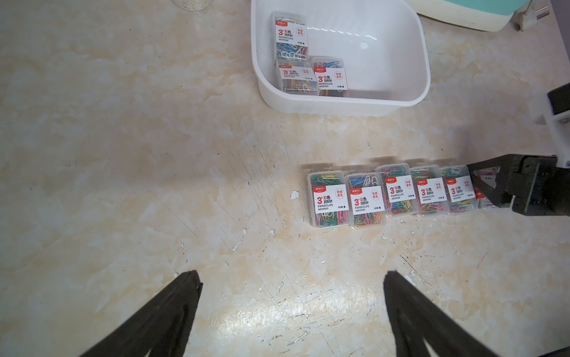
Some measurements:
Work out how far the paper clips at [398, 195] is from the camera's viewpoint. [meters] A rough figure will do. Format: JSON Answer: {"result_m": 0.27}
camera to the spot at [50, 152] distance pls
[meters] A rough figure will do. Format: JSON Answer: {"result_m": 0.23}
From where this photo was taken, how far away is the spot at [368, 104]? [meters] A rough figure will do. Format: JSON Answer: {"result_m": 0.25}
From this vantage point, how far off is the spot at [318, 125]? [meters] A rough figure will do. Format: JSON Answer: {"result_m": 0.30}
